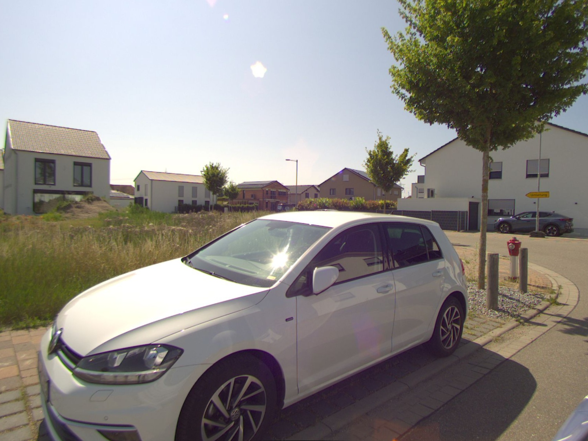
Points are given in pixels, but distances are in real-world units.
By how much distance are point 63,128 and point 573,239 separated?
47.1m

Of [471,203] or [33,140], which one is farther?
[33,140]

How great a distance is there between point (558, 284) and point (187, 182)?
233 feet

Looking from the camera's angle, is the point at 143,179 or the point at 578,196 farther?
the point at 143,179

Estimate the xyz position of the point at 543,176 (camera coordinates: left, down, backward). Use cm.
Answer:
(-1824, -309, -2614)

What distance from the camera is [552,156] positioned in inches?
1013

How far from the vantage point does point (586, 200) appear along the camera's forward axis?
24386 millimetres

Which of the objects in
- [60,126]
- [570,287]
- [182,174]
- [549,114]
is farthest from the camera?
[182,174]

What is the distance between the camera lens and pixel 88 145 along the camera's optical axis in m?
39.2

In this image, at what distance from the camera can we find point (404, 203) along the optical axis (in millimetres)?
30883

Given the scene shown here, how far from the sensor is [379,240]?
3.29 metres

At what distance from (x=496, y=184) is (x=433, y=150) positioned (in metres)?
5.95

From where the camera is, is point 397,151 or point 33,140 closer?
point 397,151

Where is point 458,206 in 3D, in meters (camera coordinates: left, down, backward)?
(-12.62, -1.05, -27.64)

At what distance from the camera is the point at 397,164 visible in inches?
776

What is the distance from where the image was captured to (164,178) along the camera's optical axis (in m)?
70.6

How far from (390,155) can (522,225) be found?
35.9 ft

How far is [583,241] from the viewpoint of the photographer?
18550 millimetres

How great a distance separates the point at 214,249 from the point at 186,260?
0.37 metres

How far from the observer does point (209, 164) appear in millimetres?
35875

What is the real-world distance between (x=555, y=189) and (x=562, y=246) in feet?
38.2

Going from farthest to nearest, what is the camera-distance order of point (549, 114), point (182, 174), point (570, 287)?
point (182, 174) > point (570, 287) > point (549, 114)

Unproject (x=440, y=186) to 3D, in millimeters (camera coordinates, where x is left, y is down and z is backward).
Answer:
(-12880, -2823, -31649)
